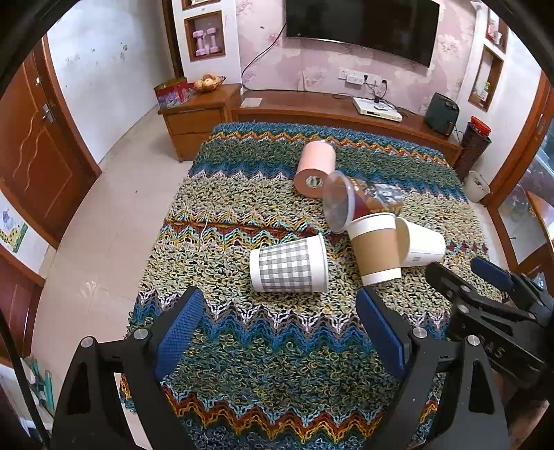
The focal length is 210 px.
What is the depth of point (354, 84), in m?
1.249
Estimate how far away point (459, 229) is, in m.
0.314
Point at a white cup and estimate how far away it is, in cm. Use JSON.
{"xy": [420, 244], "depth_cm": 23.4}
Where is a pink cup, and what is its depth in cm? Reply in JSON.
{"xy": [315, 164], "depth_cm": 31.4}
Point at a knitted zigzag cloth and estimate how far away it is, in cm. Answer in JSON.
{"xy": [277, 346], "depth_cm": 23.1}
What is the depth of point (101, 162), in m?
1.475
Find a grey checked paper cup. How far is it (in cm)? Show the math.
Pixel: (289, 264)
Endpoints: (249, 271), (327, 262)
Apparent size = sqrt((327 - 249)**2 + (271 - 262)**2) = 79 px
True size ~ 8.5 cm
Distance from the camera = focal length * true size / apparent size = 210 * 8.5 / 79 = 22.6 cm
